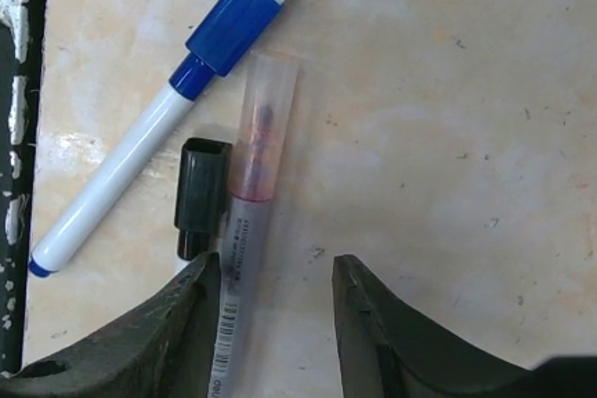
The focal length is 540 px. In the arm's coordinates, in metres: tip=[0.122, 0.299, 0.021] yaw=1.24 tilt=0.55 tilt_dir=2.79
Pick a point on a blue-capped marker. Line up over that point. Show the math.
Blue-capped marker: at (246, 8)
Spot straight below the gripper: (278, 240)
Gap right in the image ~ -0.007 m
Gap up in the image ~ 0.066 m
Image right, in the arm's axes = (cos(yaw), sin(yaw)) = (cos(1.24), sin(1.24)) = (0.325, 0.946)
Image up, in the arm's axes = (-sin(yaw), cos(yaw)) = (-0.946, 0.325)
Move = gap right * image right + gap up * image up = -0.007 * (0.325, 0.946) + 0.066 * (-0.946, 0.325) = (-0.065, 0.015) m
Goal = tip + move = (0.122, 0.299) + (-0.065, 0.015) = (0.057, 0.314) m
Length of the move = sqrt((-0.065)**2 + 0.015**2) = 0.067 m
Lined up to begin with (within 0.02 m)? 0.067 >= 0.02, so no
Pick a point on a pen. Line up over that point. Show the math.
Pen: at (256, 155)
Spot straight below the gripper: (278, 240)
Gap right in the image ~ -0.006 m
Gap up in the image ~ 0.027 m
Image right, in the arm's axes = (cos(yaw), sin(yaw)) = (cos(1.24), sin(1.24)) = (0.325, 0.946)
Image up, in the arm's axes = (-sin(yaw), cos(yaw)) = (-0.946, 0.325)
Move = gap right * image right + gap up * image up = -0.006 * (0.325, 0.946) + 0.027 * (-0.946, 0.325) = (-0.027, 0.003) m
Goal = tip + move = (0.122, 0.299) + (-0.027, 0.003) = (0.095, 0.302) m
Length of the move = sqrt((-0.027)**2 + 0.003**2) = 0.027 m
Lined up to begin with (within 0.02 m)? 0.027 >= 0.02, so no
